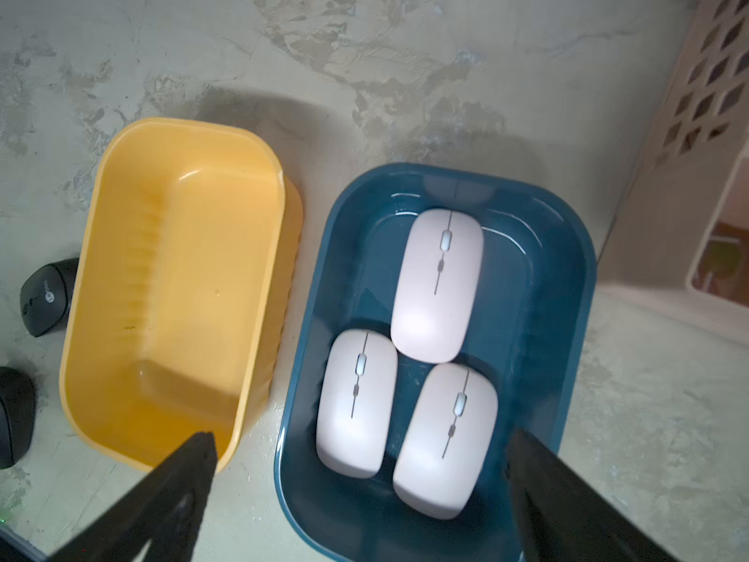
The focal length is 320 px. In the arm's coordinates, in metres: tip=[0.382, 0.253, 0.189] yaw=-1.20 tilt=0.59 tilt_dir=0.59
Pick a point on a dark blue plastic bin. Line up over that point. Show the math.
Dark blue plastic bin: pixel (349, 516)
Spot straight below the gripper: (391, 372)
Offset right in the picture: about -0.032 m
Offset up in the picture: about -0.099 m
Picture right, in the arm's axes = (cos(yaw), sin(yaw)) = (cos(-1.20), sin(-1.20)) = (0.362, -0.932)
Picture up, in the arm's axes = (-sin(yaw), cos(yaw)) = (0.932, 0.362)
Move = offset right * picture right + offset up * picture up = -0.032 * (0.362, -0.932) + (-0.099) * (0.932, 0.362) = (-0.104, -0.006) m
Target = tip + move = (0.382, 0.253) + (-0.104, -0.006) = (0.278, 0.247) m
Length of the move = sqrt((-0.104)^2 + (-0.006)^2) = 0.104 m
Lined up to begin with (within 0.02 m)? 0.104 >= 0.02, so no
